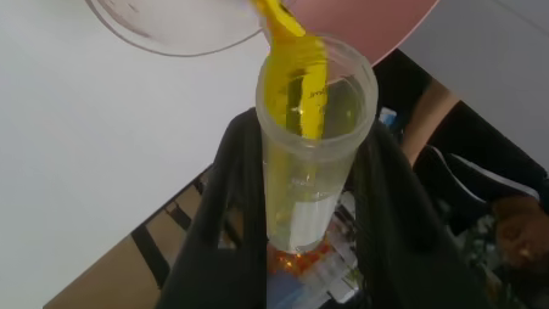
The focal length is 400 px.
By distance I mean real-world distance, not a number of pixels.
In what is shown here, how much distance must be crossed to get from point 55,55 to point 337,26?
18.1cm

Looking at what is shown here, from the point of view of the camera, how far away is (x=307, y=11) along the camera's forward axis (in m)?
0.27

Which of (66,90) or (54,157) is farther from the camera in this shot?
(54,157)

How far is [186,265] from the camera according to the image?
7.7 centimetres

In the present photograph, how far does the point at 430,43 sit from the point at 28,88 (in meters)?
0.56

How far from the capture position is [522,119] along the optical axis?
538 millimetres

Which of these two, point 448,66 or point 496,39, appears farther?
point 448,66

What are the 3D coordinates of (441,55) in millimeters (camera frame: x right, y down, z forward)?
(255, -152, 599)

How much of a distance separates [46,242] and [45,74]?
179mm

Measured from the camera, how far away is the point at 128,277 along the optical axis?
1.61 m

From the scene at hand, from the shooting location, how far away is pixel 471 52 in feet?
1.68

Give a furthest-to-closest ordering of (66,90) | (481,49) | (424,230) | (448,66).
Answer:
(448,66), (481,49), (66,90), (424,230)

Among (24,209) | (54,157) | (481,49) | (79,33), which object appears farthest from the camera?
(481,49)

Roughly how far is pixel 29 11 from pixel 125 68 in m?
0.07

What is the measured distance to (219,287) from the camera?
7.4 cm

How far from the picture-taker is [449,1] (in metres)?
0.46

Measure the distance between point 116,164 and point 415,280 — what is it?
0.28 m

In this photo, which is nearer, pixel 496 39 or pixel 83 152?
pixel 83 152

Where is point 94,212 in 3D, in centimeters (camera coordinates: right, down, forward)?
(-15.5, 5.0, 34.0)

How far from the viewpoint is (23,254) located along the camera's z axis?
32.2 centimetres

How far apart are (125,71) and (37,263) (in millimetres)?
210

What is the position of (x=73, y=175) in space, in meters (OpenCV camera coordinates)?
(-0.147, 0.015, 0.288)

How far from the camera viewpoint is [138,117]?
0.28 m
